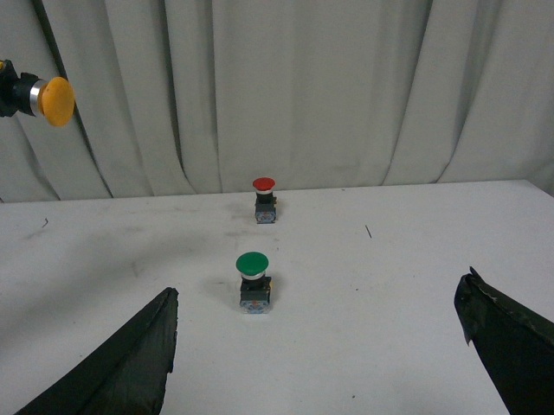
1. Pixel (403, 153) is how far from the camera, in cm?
67.4 centimetres.
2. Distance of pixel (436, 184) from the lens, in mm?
726 millimetres.
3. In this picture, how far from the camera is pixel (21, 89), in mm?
287 millimetres.
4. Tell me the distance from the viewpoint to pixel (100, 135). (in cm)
61.7 centimetres.
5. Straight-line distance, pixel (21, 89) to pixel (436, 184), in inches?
27.8 inches.
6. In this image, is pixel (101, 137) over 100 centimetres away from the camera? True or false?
False.
